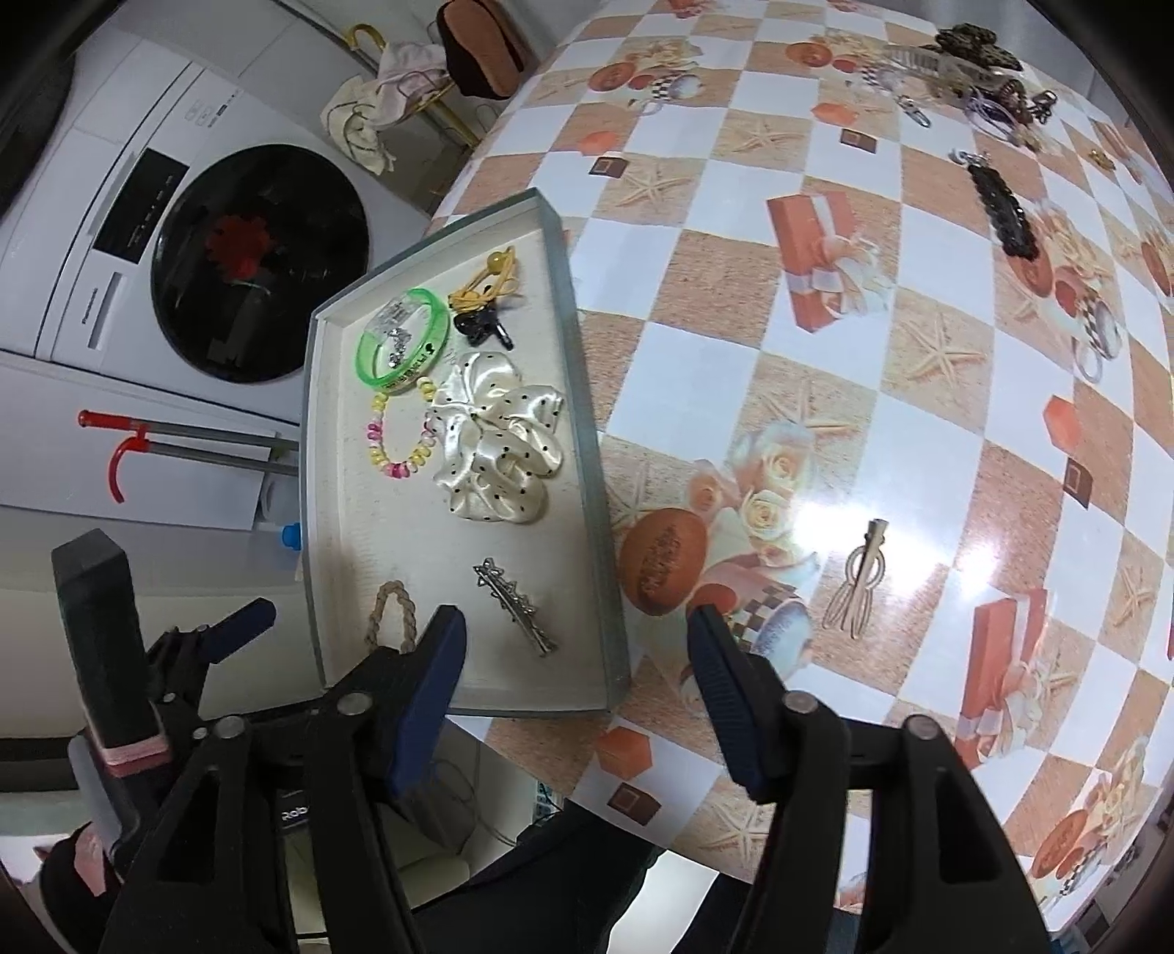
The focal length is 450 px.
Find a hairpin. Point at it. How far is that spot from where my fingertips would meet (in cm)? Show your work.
Where the fingertips would meet: at (579, 625), depth ~ 12.9 cm
Hairpin: at (491, 574), depth ~ 24.3 cm
Forward = object depth - fingertip depth = 24.3 - 12.9 = 11.4 cm
Right of the fingertips ~ -4.7 cm
Down from the fingertips ~ 0.4 cm
Straight-line distance = sqrt(forward**2 + right**2 + down**2) = sqrt(11.4**2 + (-4.7)**2 + 0.4**2) = 12.3 cm
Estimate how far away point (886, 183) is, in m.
0.174
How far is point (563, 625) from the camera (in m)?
0.227
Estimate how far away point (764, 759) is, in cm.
6.5
